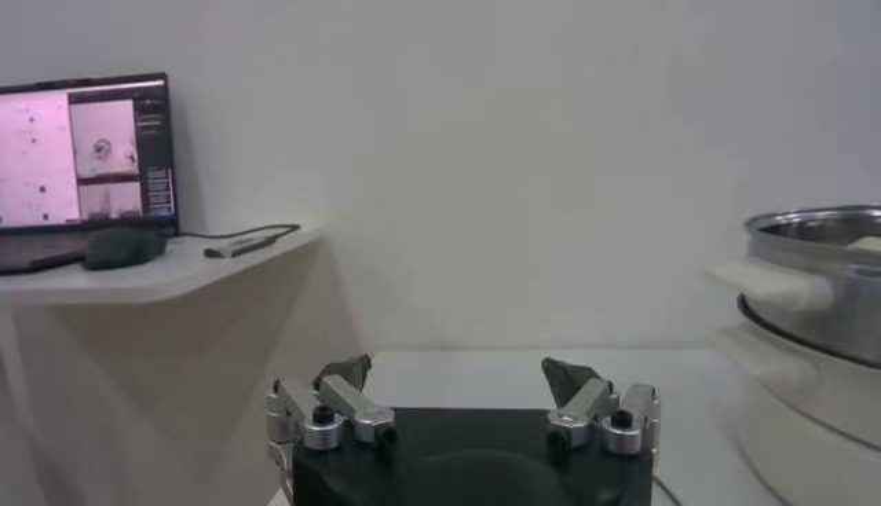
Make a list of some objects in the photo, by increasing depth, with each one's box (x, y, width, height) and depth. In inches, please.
1. white electric steamer pot: [710, 206, 171, 300]; 12.8 in
2. black computer mouse: [83, 228, 84, 43]; 19.6 in
3. black laptop: [0, 73, 179, 201]; 28.6 in

